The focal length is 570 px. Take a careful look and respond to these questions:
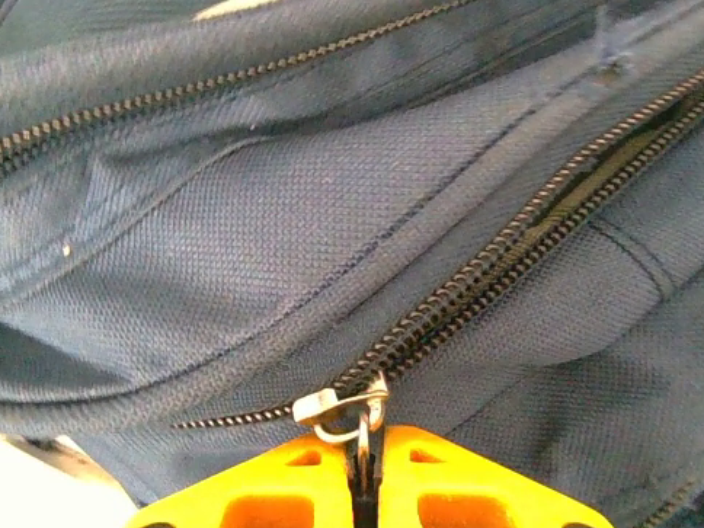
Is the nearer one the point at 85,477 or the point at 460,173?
the point at 460,173

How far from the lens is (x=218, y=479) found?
75 mm

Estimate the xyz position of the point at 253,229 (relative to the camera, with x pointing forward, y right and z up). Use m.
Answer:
(0.085, -0.014, 0.005)

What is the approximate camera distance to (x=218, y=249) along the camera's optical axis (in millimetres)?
86

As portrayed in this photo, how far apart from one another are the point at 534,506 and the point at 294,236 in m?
0.047

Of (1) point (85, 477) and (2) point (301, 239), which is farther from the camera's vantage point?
(1) point (85, 477)

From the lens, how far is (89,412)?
9.5 cm

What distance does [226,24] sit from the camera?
8.4cm

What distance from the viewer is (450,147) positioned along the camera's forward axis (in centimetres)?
8.3

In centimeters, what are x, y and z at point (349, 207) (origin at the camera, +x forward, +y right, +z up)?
(8.3, 0.0, 0.8)

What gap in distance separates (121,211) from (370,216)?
0.039 metres

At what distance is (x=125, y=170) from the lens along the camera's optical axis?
0.090 metres

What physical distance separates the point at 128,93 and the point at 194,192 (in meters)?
0.017

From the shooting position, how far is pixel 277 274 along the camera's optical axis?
0.084 metres

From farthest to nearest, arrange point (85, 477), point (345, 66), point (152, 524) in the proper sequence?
point (85, 477) > point (345, 66) > point (152, 524)

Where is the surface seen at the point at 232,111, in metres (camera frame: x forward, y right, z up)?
(0.089, -0.019, 0.024)

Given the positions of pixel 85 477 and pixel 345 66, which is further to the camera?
pixel 85 477

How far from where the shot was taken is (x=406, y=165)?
3.25 inches

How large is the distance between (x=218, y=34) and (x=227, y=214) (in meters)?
0.027

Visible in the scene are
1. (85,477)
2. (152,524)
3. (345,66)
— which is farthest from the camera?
(85,477)

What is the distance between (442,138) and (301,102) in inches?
0.94

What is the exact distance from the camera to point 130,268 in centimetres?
9.1

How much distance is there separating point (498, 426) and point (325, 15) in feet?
0.257
